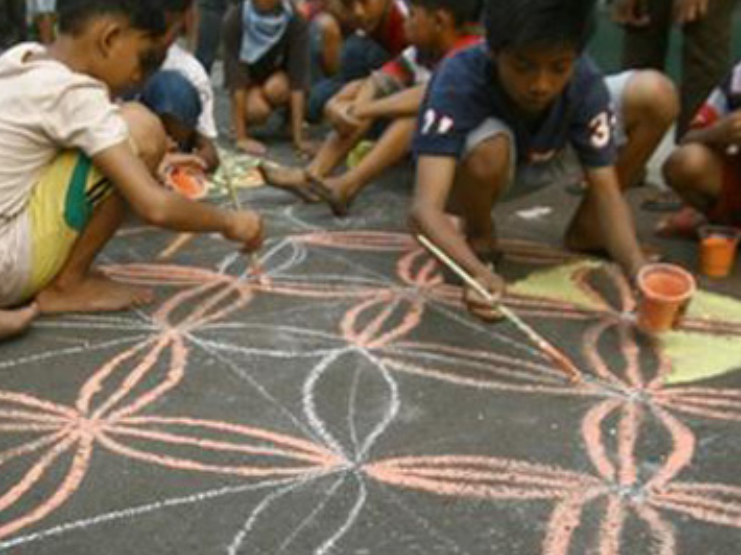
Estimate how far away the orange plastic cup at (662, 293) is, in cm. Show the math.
Edges: (661, 261), (661, 333)
Physical size ≈ 17.0 cm
Apparent size = 333 - 261 = 72 px
Focal length ≈ 1060 px
Depth = focal length · physical size / apparent size = 1060 · 17.0 / 72 = 250.3 cm
